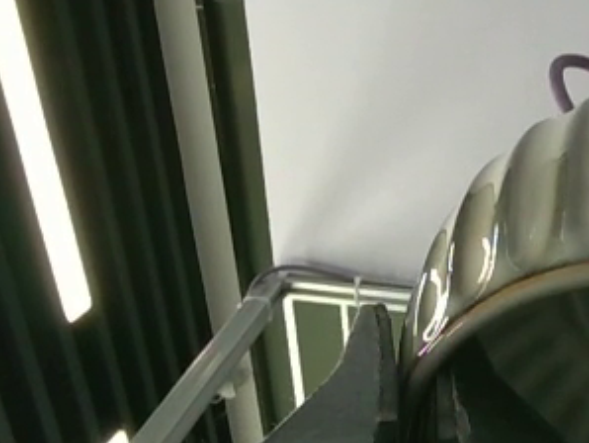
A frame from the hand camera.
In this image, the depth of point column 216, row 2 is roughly 270 cm.
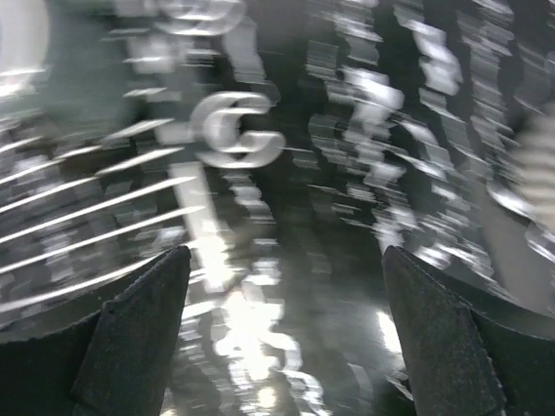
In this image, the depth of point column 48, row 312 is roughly 8 cm.
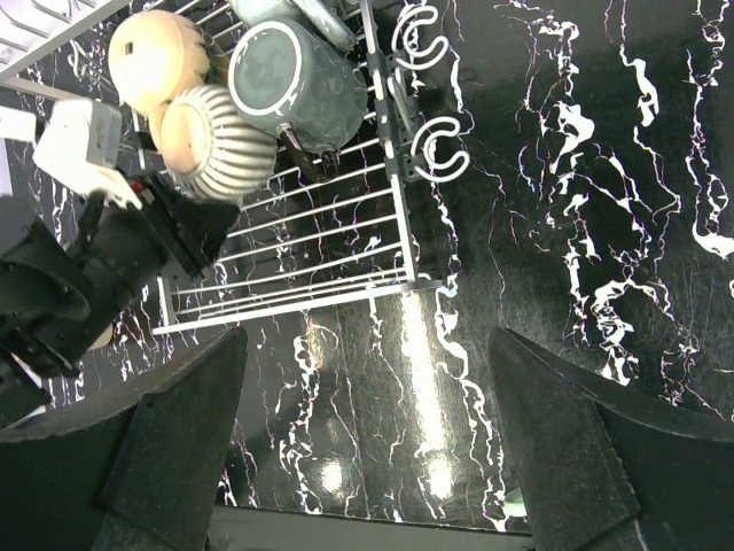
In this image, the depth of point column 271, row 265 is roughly 51 cm.
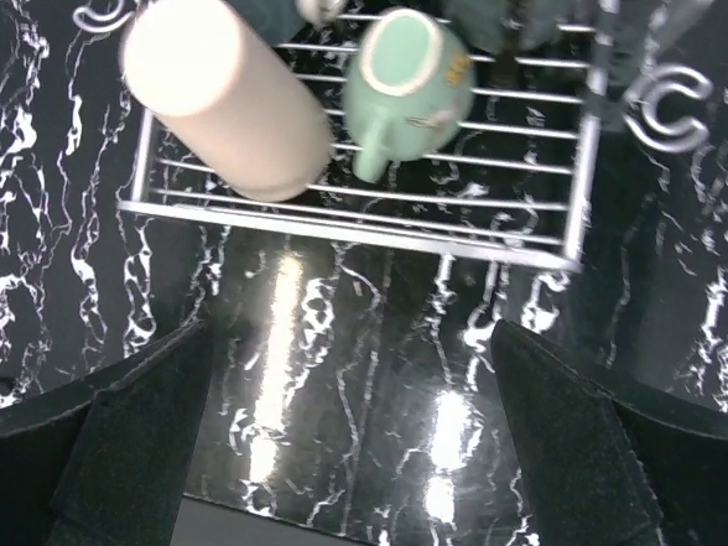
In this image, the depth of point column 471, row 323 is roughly 37 cm.
